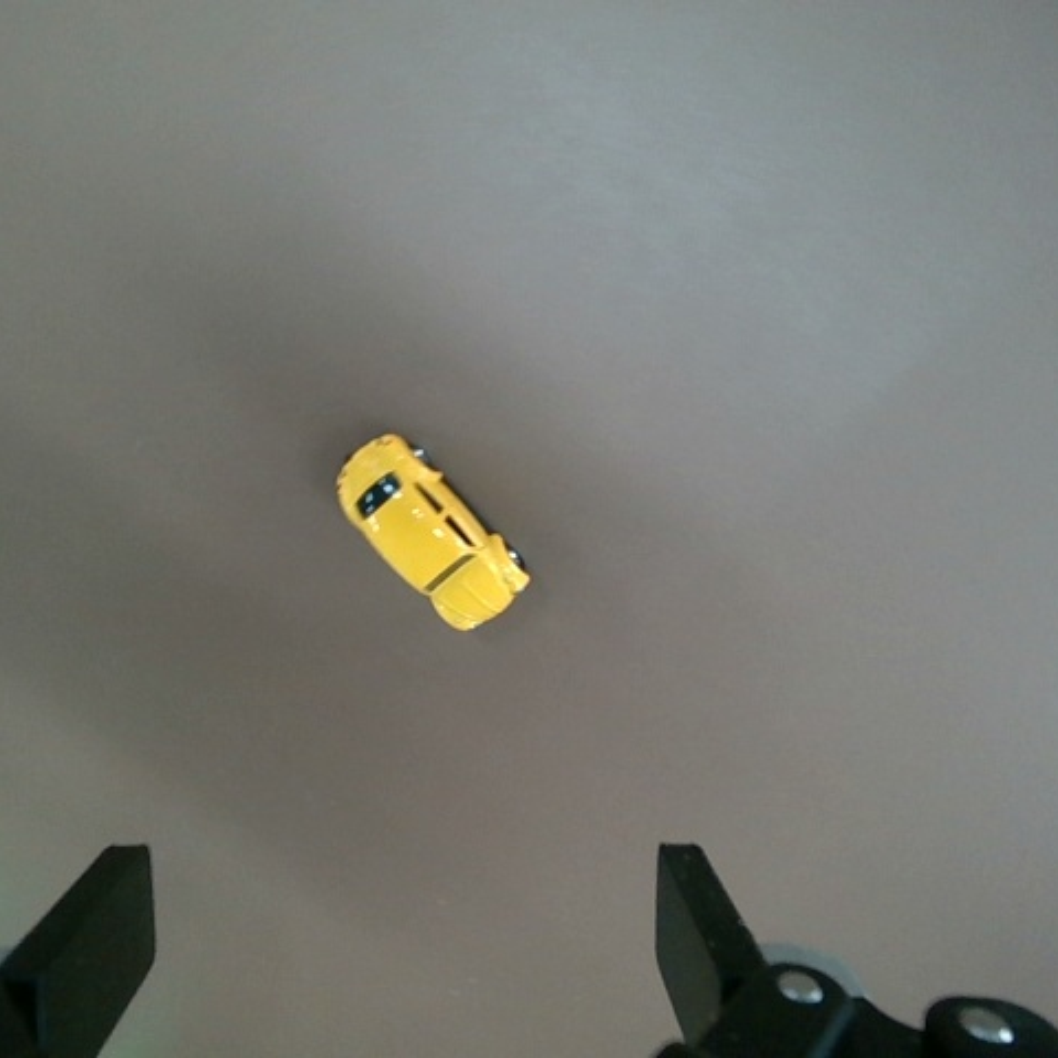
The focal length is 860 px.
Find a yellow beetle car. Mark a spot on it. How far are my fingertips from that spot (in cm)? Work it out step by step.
Where the fingertips would meet: at (407, 861), depth ~ 16.4 cm
Yellow beetle car: at (402, 505), depth ~ 39.9 cm
Ahead = object depth - fingertip depth = 39.9 - 16.4 = 23.5 cm
Right of the fingertips ~ -1.7 cm
Down from the fingertips ~ -7.7 cm
Total distance = sqrt(ahead**2 + right**2 + down**2) = sqrt(23.5**2 + (-1.7)**2 + (-7.7)**2) = 24.8 cm
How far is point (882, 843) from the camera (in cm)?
47.2
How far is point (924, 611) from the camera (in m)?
0.429
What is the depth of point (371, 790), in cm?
48.7
